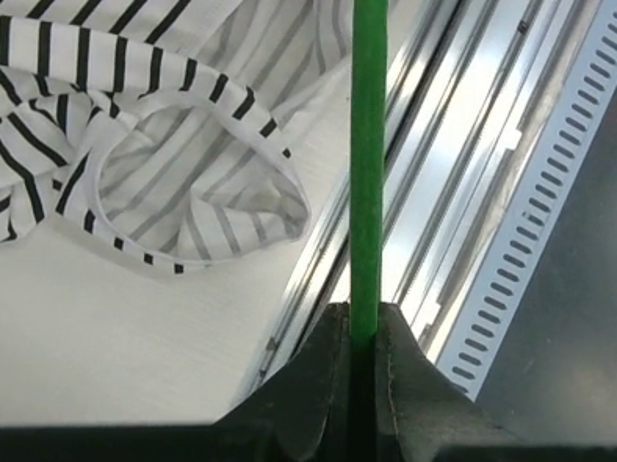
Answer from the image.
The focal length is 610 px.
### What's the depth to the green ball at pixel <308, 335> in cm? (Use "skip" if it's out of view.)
skip

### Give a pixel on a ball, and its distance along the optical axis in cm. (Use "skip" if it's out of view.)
skip

### Please give distance of the point at <332, 298> from the green bar at pixel <365, 110>. Give it in cm. (Use "skip" if it's out of view.)
31.3

